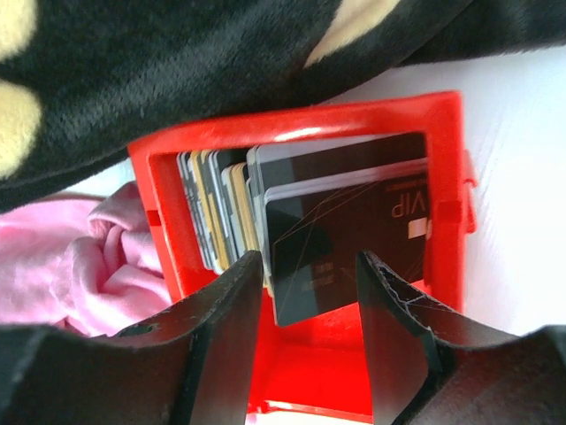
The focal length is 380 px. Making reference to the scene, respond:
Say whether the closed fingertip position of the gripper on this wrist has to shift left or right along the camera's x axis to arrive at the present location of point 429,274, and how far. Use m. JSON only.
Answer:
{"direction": "right", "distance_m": 0.045}

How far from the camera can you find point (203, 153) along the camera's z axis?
0.469 ft

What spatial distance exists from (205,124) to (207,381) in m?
0.092

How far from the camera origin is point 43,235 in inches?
11.61

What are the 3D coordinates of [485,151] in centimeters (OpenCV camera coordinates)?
(9.5, -2.8, 17.2)

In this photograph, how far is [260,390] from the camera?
0.227 m

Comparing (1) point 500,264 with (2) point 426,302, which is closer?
(2) point 426,302

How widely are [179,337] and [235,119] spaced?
0.085 m

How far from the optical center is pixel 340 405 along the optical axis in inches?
8.37

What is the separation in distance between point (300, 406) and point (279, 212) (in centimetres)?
14.1

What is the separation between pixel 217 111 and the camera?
13.8 centimetres

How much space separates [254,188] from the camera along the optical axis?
0.133 m

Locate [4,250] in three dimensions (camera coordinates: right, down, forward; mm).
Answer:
(-204, 28, 295)

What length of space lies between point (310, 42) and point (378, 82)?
5.9 cm

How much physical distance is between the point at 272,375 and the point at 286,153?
0.163 metres

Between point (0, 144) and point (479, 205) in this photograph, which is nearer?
point (0, 144)

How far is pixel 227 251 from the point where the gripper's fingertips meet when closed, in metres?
0.033

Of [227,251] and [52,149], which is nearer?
[52,149]

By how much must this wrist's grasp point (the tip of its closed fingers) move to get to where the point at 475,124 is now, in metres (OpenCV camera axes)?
(0.079, -0.058, 0.021)

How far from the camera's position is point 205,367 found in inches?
2.77

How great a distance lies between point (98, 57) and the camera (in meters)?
0.120

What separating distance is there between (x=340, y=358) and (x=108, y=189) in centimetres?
19.0

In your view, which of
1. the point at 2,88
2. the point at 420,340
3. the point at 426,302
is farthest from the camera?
the point at 2,88

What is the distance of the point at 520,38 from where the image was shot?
142mm

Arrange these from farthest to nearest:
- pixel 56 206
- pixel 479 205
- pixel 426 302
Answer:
pixel 56 206 → pixel 479 205 → pixel 426 302

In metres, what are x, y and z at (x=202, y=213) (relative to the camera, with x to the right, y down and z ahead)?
(-0.031, 0.001, 0.155)

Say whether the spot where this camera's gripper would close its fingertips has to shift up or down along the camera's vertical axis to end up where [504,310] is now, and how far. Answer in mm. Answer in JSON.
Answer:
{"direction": "down", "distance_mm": 34}
